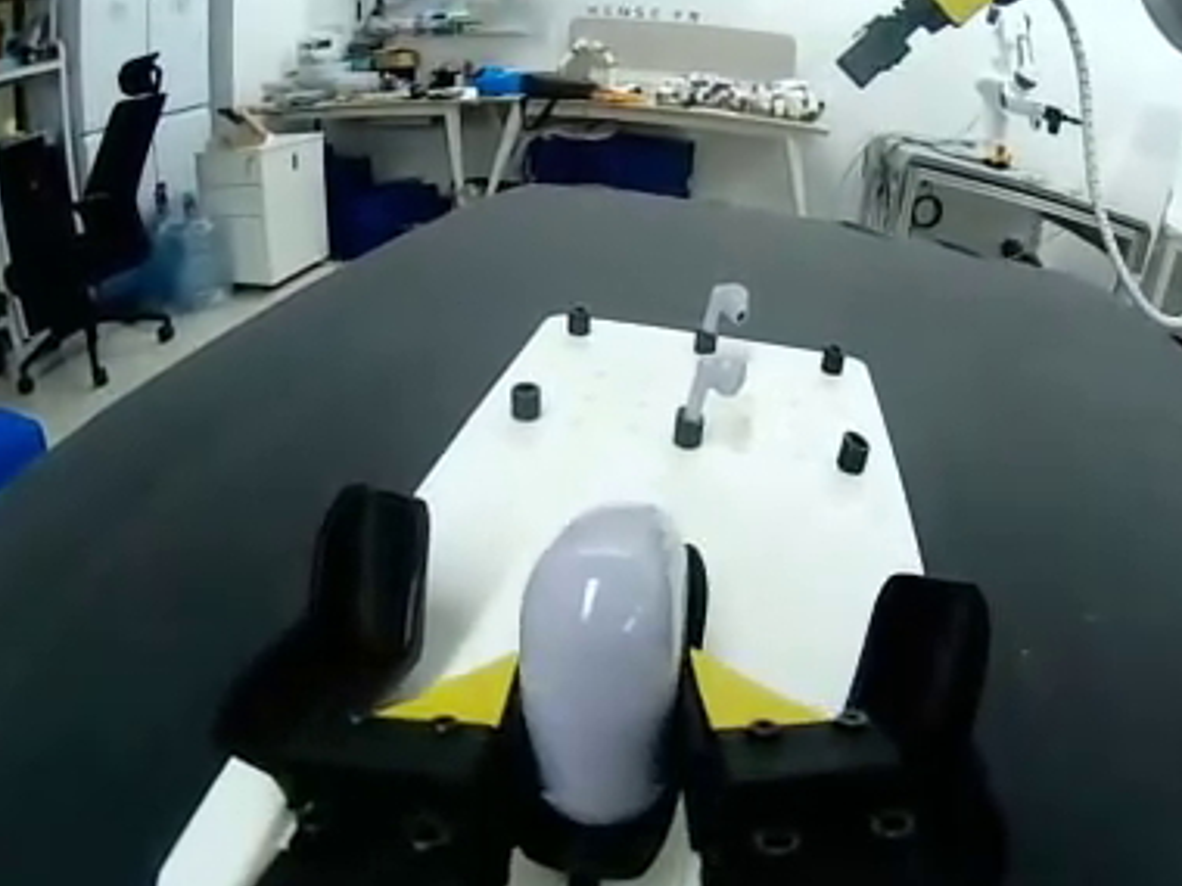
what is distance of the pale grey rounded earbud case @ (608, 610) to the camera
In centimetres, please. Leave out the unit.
9.2

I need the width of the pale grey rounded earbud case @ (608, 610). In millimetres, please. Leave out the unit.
24

